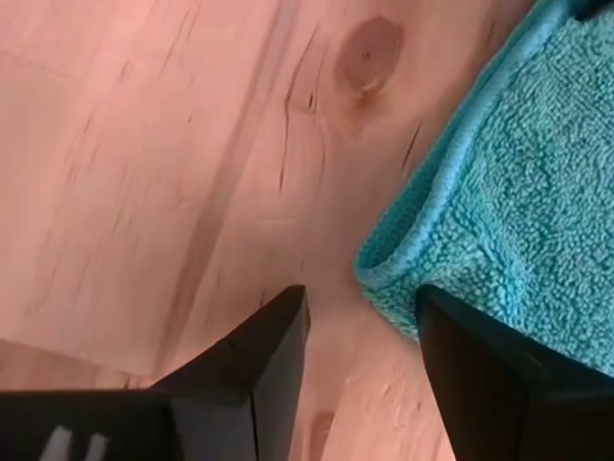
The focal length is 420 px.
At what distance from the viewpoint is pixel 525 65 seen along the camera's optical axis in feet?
0.389

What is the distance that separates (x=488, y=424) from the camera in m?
0.068

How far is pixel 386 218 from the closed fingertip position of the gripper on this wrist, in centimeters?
2.3

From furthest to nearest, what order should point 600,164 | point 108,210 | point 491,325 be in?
point 600,164 > point 108,210 > point 491,325

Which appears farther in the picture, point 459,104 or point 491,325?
point 459,104

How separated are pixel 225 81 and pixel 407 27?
0.181ft

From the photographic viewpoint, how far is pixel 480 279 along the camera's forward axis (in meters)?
0.110

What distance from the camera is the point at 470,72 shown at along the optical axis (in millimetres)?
122

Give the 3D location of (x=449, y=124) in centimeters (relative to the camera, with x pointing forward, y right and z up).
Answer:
(11.6, 4.1, 3.0)

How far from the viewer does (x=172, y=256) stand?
0.334 feet

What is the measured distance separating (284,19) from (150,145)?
5.0cm

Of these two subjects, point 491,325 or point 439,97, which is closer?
point 491,325

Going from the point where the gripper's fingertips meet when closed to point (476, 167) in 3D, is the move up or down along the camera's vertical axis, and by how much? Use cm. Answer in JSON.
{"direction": "up", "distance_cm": 3.7}

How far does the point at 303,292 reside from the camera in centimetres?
10.1

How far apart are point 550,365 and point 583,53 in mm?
107

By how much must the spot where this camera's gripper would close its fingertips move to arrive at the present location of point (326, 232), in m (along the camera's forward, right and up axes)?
(0.000, -0.010, 0.019)

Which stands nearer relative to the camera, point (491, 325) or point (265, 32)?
point (491, 325)

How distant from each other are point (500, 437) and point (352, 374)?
4.6 cm

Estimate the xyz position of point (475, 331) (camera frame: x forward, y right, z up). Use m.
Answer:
(0.075, 0.031, -0.019)

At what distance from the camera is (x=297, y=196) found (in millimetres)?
109

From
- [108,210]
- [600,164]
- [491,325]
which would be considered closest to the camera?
[491,325]

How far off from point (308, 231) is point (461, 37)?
75mm

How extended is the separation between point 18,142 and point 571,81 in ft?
0.495

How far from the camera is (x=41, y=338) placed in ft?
0.312

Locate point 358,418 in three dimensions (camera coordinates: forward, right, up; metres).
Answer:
(0.106, 0.013, -0.048)

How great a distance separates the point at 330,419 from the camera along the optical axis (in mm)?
104

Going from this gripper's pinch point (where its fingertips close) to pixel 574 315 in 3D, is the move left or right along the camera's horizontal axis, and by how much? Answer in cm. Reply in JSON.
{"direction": "right", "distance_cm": 6.4}
